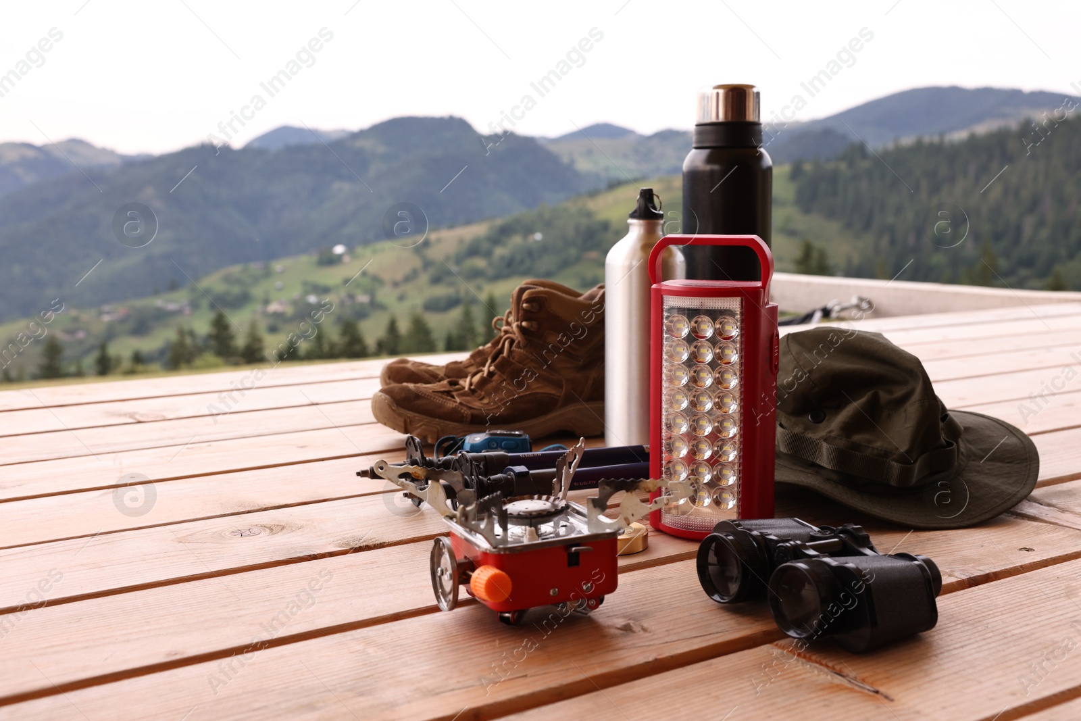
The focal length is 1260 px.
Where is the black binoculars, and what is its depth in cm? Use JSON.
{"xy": [821, 580], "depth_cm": 81.4}
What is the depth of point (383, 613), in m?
0.877
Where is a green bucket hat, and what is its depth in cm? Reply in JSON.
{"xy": [891, 434], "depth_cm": 104.5}
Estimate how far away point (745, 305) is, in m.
0.980
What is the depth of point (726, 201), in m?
1.149
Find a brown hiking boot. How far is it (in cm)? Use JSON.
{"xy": [517, 376], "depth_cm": 130.0}
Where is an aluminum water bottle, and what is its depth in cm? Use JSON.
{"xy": [632, 322], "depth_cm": 115.2}
